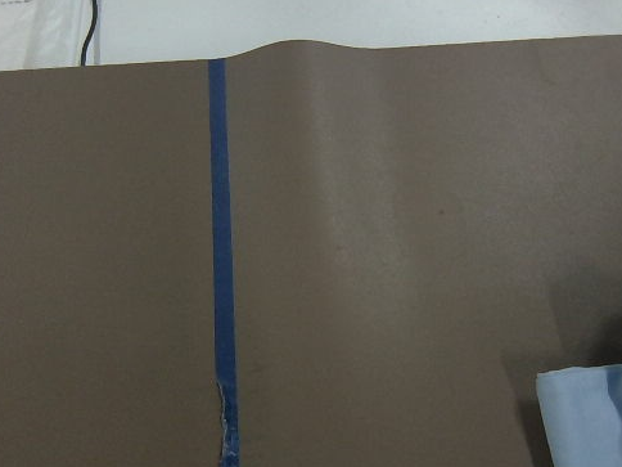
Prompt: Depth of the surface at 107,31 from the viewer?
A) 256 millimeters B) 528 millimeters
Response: B)

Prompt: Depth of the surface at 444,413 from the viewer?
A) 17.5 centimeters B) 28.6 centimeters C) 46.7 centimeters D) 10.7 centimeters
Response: B)

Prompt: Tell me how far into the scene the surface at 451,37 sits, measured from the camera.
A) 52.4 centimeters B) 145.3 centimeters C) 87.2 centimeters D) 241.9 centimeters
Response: A)

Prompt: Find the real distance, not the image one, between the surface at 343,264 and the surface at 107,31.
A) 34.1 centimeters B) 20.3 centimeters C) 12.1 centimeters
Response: A)

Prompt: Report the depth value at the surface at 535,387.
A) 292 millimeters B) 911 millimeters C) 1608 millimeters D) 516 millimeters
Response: A)

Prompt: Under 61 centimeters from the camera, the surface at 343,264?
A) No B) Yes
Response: B)

